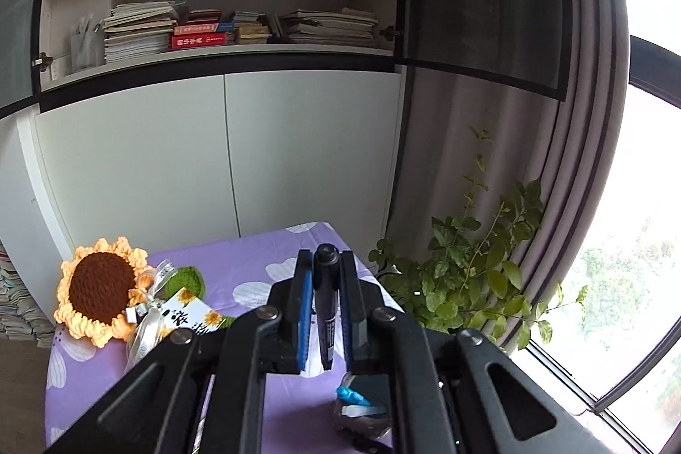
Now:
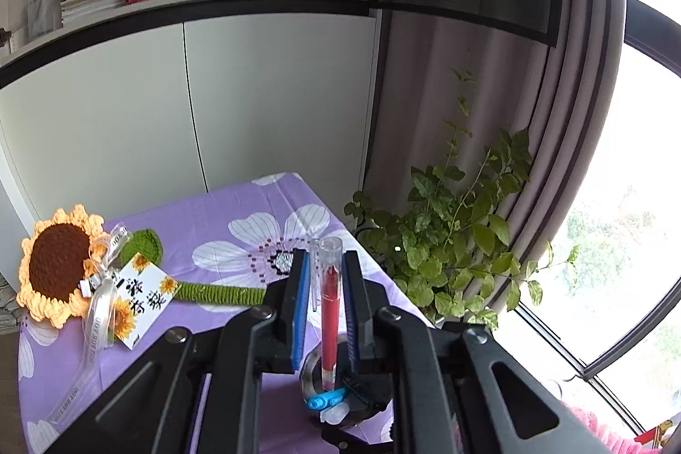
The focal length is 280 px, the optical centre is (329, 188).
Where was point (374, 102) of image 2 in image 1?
[397, 155]
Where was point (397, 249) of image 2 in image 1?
[417, 293]
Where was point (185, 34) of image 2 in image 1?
[225, 85]
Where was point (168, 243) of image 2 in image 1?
[210, 280]
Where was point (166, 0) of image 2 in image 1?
[207, 50]
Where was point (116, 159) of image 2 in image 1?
[154, 196]
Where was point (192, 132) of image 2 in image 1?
[228, 179]
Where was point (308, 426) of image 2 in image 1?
[337, 440]
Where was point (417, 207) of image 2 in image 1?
[436, 255]
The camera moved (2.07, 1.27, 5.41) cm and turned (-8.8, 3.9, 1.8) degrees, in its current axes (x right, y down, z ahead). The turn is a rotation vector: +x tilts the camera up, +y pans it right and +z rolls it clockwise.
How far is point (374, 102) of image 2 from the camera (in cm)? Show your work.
In image 1: (397, 155)
Lens distortion: small
Corrected for the turn = (397, 155) rotated by (8.8, -3.9, -1.8) degrees = (377, 109)
Disparity in y = 109 − 102 = 7 px, too small to triangulate
Estimated depth ≈ 87.8 cm
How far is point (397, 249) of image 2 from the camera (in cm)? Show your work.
In image 1: (417, 293)
Lens distortion: too large to triangulate
Estimated depth ≈ 62.1 cm
